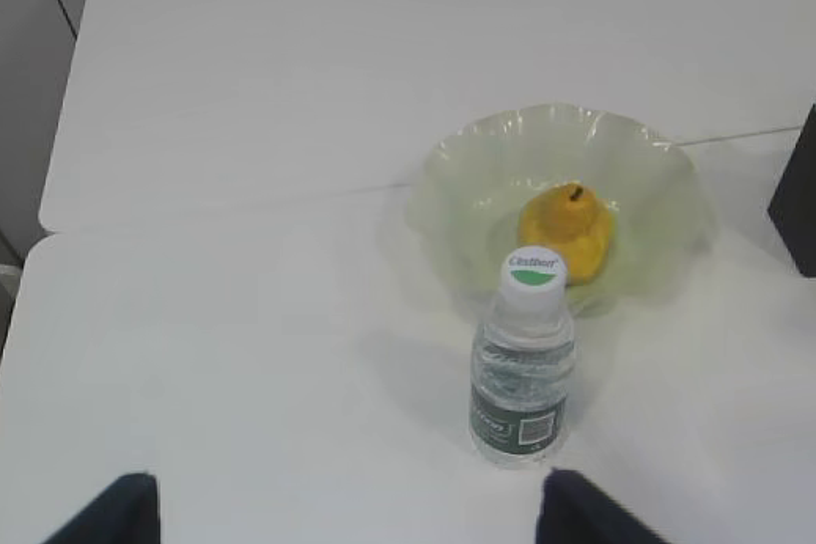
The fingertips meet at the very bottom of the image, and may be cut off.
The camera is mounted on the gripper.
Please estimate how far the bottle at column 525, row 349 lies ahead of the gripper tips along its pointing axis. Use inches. 11.0
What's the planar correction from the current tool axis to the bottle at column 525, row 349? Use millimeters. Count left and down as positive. -99, 88
